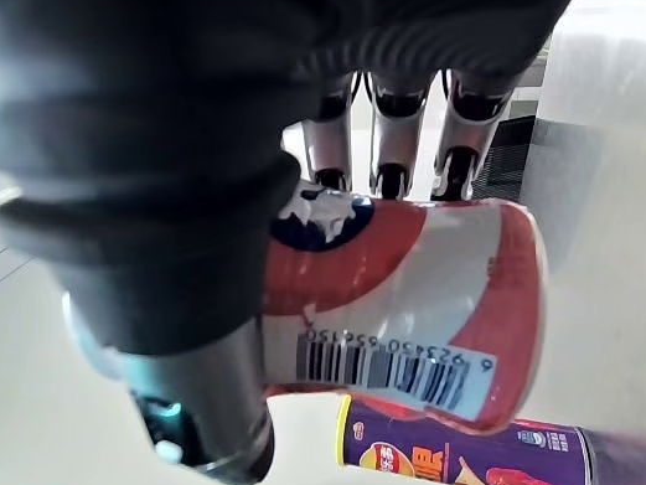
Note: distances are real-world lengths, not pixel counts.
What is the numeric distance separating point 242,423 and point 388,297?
0.04m

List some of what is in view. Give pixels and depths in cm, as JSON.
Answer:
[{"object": "gum tub", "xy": [411, 305], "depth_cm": 9.0}, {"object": "black barcode", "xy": [392, 367], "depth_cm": 9.1}]

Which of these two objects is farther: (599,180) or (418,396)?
(599,180)

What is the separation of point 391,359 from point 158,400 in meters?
0.05

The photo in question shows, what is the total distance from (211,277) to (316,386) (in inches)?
1.93

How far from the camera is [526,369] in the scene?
0.286ft

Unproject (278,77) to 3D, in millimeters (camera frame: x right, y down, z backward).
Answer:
(-6, -23, -53)

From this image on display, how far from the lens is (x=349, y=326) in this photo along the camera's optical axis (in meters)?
0.09

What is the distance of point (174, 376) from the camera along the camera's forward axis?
0.225ft

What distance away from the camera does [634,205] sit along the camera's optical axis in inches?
10.25

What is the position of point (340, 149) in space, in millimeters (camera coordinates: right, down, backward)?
(7, -38, -155)

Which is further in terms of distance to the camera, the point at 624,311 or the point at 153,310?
the point at 624,311

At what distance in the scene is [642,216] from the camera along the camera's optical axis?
0.25 metres

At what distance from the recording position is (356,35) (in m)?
0.06

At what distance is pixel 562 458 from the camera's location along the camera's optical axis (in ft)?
0.89

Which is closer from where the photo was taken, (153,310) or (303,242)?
(153,310)

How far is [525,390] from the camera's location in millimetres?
89

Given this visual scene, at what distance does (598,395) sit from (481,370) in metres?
0.27
